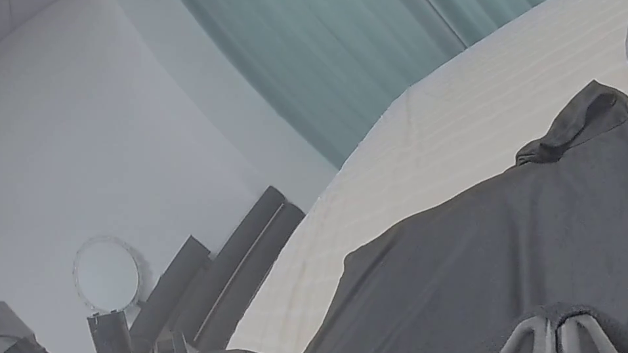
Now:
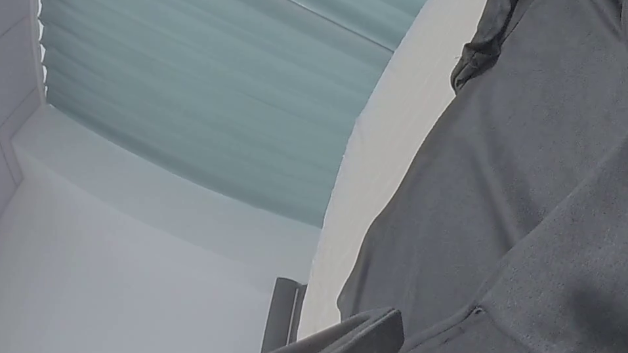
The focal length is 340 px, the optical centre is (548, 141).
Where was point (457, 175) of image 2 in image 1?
[497, 234]
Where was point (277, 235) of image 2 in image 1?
[288, 149]
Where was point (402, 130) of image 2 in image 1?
[455, 148]
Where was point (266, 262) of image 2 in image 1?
[267, 169]
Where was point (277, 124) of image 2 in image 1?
[335, 57]
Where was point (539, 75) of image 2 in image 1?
[582, 204]
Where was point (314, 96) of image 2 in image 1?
[378, 50]
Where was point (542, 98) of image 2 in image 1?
[577, 223]
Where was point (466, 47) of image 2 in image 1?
[539, 143]
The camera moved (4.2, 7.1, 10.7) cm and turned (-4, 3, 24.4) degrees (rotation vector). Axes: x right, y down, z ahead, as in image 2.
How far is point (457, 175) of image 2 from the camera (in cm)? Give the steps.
Same point in image 1: (497, 234)
Lens distortion: small
Without the rotation = (497, 234) rotated by (4, -3, -24.4) degrees = (518, 226)
Parallax in x = 518 - 457 = 61 px
Pixels from centre = 518 - 548 = -30 px
Depth = (focal length * move right - pixels from centre * move ahead) / parallax = (340 * 4.2 - (-30) * 10.7) / 61 = (1428 - (-321)) / 61 = 1749 / 61 = 28.7 cm
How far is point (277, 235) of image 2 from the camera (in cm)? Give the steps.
Same point in image 1: (288, 149)
Lens distortion: too large to triangulate
Depth ≈ 202.1 cm
